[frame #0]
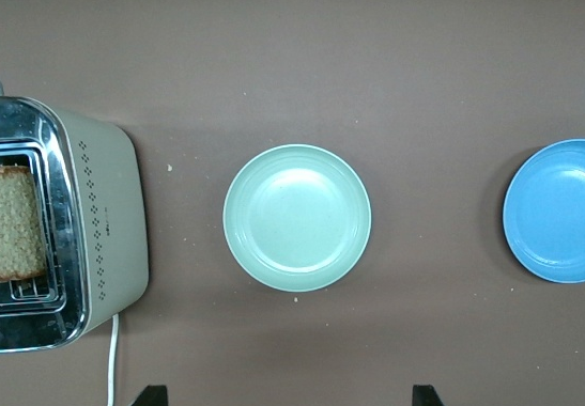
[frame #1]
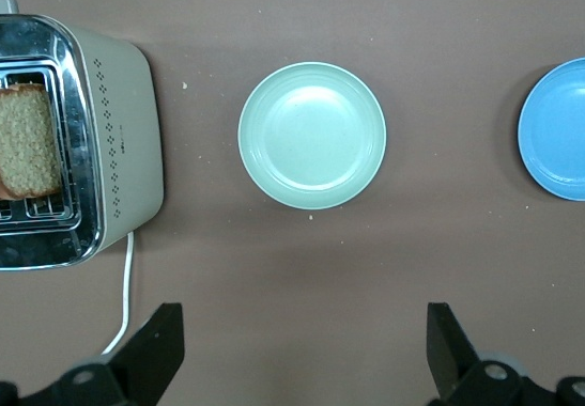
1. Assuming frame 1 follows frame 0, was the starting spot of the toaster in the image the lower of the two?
Yes
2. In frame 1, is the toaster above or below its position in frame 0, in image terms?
Above
